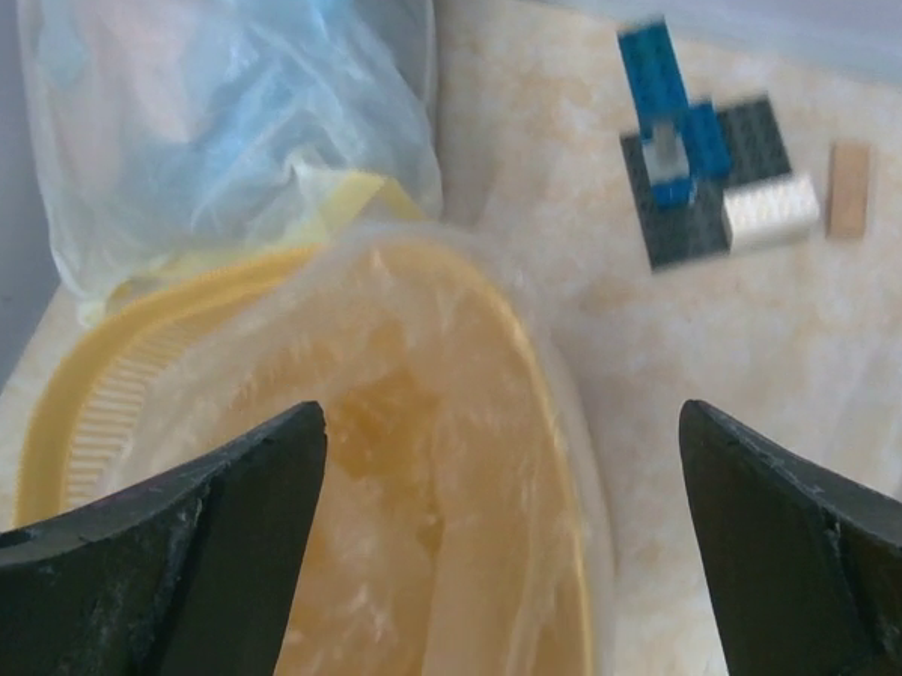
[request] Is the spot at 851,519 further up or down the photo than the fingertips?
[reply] In the photo, the spot at 851,519 appears further down.
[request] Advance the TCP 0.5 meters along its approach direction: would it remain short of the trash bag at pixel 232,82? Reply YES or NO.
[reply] NO
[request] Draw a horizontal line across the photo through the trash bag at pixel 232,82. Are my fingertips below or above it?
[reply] In the photo, the fingertips are below the trash bag at pixel 232,82.
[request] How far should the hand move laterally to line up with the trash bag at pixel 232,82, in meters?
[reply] 0.199 meters left, more or less.
